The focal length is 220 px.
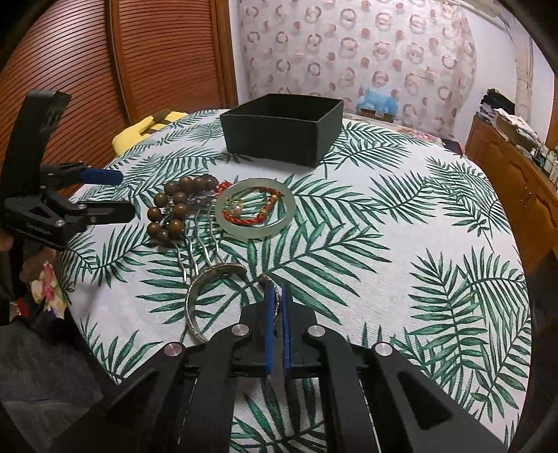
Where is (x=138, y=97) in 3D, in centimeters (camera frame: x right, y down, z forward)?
(-63.8, -63.5, 67.7)

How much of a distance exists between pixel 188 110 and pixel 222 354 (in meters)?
1.304

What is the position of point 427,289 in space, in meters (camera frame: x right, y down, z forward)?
(0.110, 0.040, 0.127)

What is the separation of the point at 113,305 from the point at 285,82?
2.341 metres

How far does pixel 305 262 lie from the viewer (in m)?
0.152

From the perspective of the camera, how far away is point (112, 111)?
0.611 metres

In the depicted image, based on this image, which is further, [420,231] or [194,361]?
[420,231]

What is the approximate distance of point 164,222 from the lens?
16.7 centimetres

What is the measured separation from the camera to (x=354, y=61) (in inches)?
54.91

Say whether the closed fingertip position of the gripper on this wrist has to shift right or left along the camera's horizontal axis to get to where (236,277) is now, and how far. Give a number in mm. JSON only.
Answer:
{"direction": "left", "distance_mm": 30}

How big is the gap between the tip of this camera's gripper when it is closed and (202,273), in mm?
57

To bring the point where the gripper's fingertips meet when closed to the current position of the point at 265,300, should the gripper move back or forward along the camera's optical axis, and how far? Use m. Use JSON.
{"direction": "back", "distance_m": 0.027}

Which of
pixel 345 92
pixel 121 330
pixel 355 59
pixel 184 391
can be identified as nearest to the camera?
pixel 184 391

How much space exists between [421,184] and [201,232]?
0.247 metres

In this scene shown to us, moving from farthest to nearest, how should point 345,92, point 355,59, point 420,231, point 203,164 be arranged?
point 345,92 > point 355,59 > point 203,164 > point 420,231

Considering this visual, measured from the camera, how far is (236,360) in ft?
0.218

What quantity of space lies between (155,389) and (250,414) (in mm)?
68

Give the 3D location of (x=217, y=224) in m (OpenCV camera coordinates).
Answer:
(-0.053, -0.009, 0.183)

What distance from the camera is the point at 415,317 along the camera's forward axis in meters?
0.115

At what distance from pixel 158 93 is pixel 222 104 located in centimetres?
54.9

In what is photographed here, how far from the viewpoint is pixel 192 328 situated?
0.389 feet

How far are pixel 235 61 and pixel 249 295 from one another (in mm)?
2501

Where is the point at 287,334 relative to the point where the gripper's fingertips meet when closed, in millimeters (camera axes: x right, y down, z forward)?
(3, 3, -49)

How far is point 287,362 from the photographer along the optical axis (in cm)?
6.7

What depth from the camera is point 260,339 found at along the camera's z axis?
0.077 m

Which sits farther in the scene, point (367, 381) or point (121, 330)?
point (121, 330)

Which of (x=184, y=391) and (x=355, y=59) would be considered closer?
(x=184, y=391)
